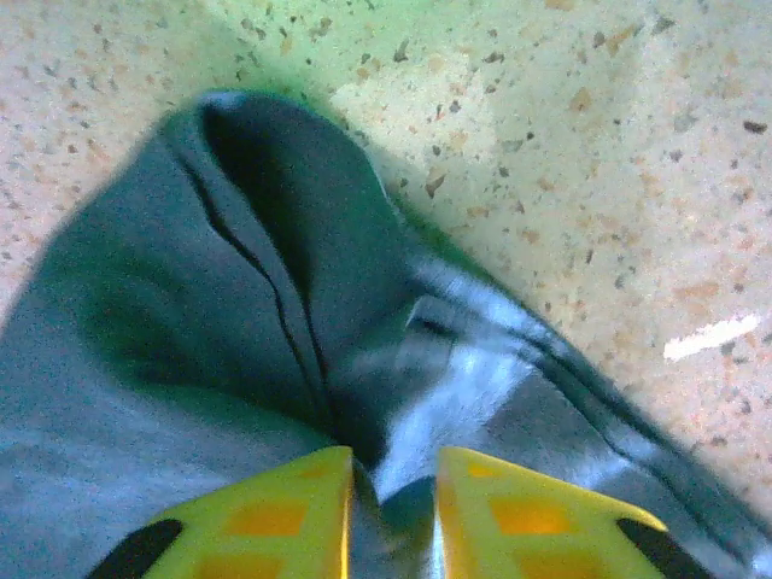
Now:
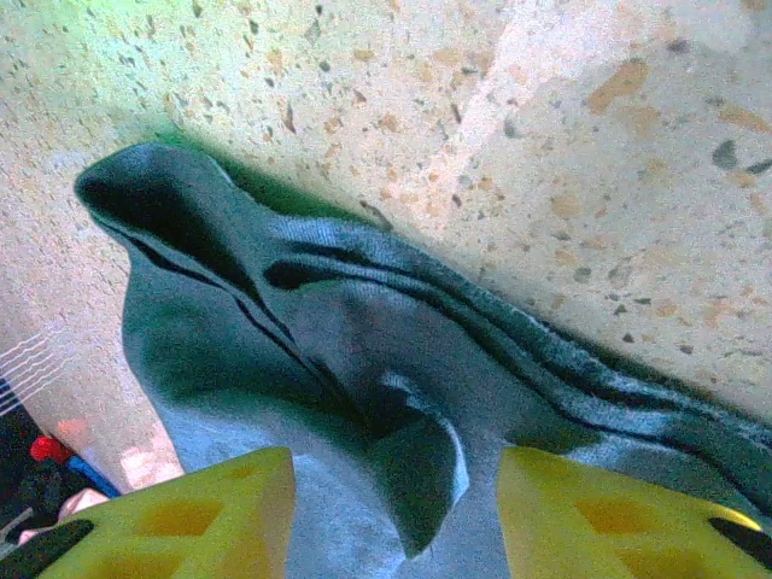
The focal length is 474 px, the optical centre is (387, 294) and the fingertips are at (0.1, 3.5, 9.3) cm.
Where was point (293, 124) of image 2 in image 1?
[435, 190]
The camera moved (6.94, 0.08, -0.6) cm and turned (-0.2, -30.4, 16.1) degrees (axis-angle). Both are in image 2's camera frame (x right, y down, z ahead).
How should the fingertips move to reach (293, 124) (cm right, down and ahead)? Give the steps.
Same point in image 1: (435, 190)
Lens distortion: small
With the camera's turn undone = (435, 190) rotated by (0.2, 30.4, -16.1) degrees = (687, 115)
Shift in x = 687 - 293 = 394 px
Pixels from centre = 687 - 387 = 300 px
Depth = (focal length * move right - pixels from centre * move ahead) / shift = (474 * 6.94 - 300 * (-0.6)) / 394 = (3289.56 - (-180)) / 394 = 3469.56 / 394 = 8.8 cm
Right of the camera = (x - centre x) * depth / focal length = (293 - 387) * 8.8 / 474 = -1.7 cm
Down from the camera = (y - centre y) * depth / focal length = (124 - 294) * 8.8 / 474 = -3.2 cm
From the fingertips = (right, down, depth) - fingertips = (-1.7, -3.2, 8.8) - (0.1, 3.5, 9.3) = (-1.8, -6.7, -0.5) cm
Between the fingers? no
